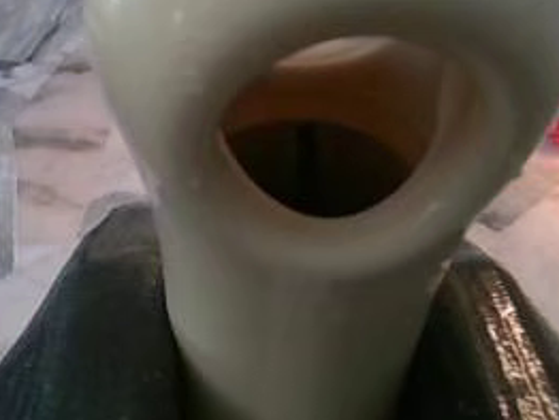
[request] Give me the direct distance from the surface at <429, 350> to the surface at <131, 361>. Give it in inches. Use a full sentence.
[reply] The real-world distance between the surface at <429, 350> and the surface at <131, 361> is approximately 1.0 inches.
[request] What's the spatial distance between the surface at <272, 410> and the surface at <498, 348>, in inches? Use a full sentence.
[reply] distance from the surface at <272, 410> to the surface at <498, 348> is roughly 0.8 inches
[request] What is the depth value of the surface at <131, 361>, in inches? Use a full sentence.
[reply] The scene depth at the surface at <131, 361> is 2.6 inches.
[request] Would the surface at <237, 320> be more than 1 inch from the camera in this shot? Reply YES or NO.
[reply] YES.
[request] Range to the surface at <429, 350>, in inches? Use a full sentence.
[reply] By my estimate, the surface at <429, 350> is 3.0 inches from the camera.
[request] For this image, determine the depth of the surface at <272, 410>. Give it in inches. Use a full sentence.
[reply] From the viewpoint of this photo, the surface at <272, 410> is 2.7 inches away.
